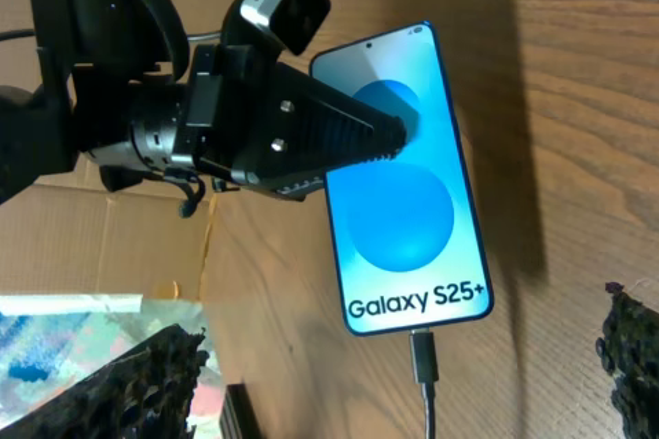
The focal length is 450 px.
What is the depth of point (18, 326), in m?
0.786
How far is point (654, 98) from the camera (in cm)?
18.2
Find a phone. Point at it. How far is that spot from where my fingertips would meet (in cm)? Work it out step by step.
Where the fingertips would meet: at (380, 353), depth ≈ 9.5 cm
Phone: at (407, 247), depth ≈ 21.8 cm
Ahead = object depth − fingertip depth = 21.8 − 9.5 = 12.3 cm
Right of the fingertips ≈ 1.3 cm
Down from the fingertips ≈ -0.7 cm
Total distance = √(ahead² + right² + down²) = √(12.3² + 1.3² + (-0.7)²) = 12.4 cm
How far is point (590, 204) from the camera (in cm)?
20.1
